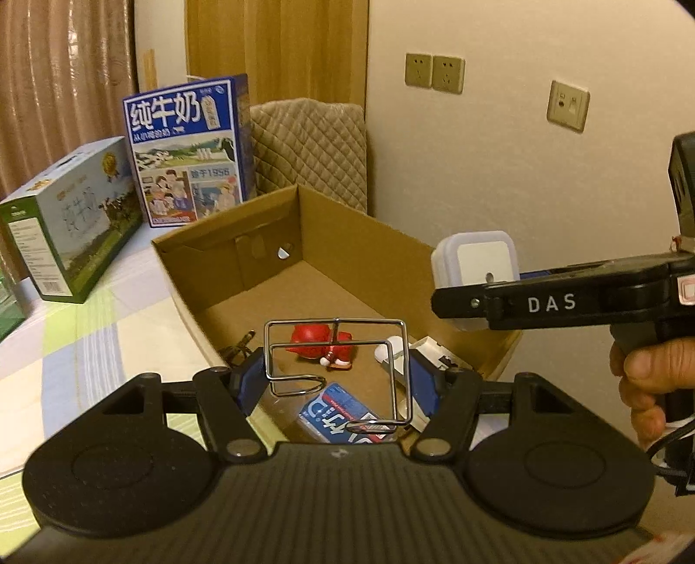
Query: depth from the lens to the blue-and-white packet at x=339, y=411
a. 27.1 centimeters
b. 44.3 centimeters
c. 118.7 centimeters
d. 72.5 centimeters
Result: a
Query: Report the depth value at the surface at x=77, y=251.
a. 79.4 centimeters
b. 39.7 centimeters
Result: b
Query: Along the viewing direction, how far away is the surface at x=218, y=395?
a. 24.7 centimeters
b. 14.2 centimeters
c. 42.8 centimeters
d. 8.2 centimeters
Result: d
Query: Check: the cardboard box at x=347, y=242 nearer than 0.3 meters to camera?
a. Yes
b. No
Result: b
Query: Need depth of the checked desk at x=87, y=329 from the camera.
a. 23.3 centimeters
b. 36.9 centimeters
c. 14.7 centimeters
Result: b
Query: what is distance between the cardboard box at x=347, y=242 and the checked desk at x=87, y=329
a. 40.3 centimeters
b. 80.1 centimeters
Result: a
